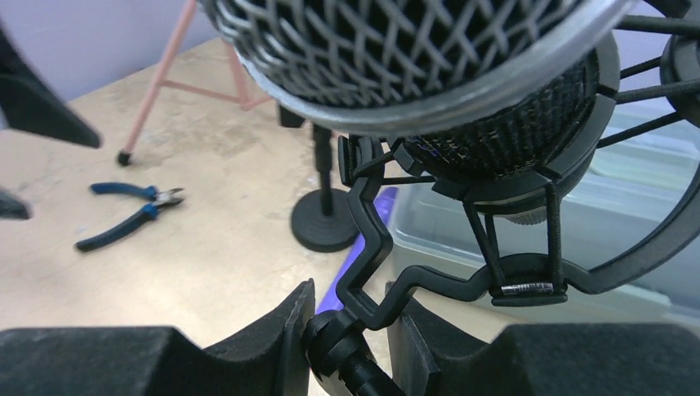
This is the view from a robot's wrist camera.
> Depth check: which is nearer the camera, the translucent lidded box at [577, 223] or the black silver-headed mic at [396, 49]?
the black silver-headed mic
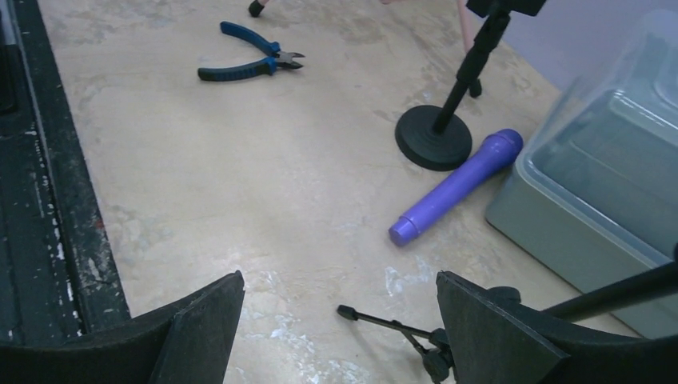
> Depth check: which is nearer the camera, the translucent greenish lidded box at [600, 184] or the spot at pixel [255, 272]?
the translucent greenish lidded box at [600, 184]
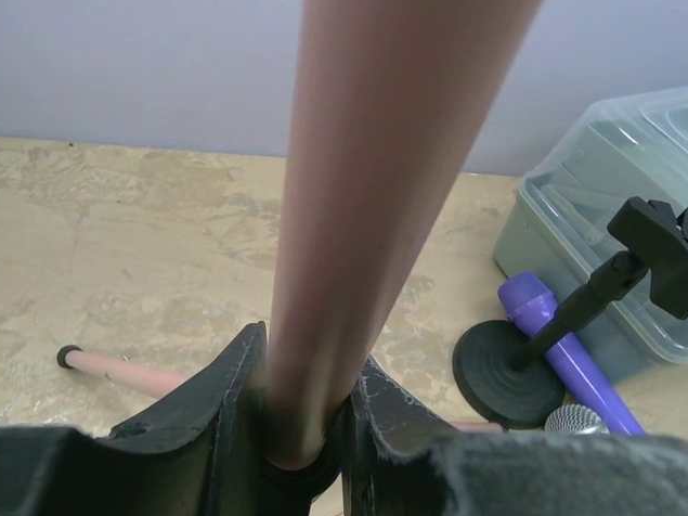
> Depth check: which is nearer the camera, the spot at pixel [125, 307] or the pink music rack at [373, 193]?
the pink music rack at [373, 193]
